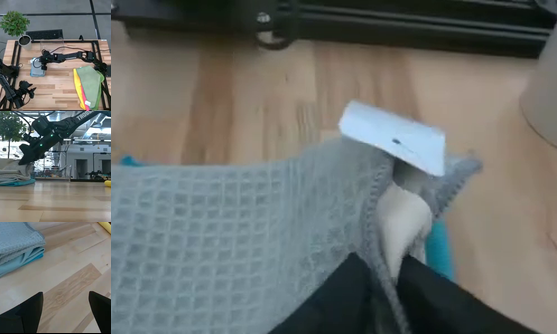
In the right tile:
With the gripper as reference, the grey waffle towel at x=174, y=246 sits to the left.
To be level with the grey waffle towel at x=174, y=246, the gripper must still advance 2.2 inches.
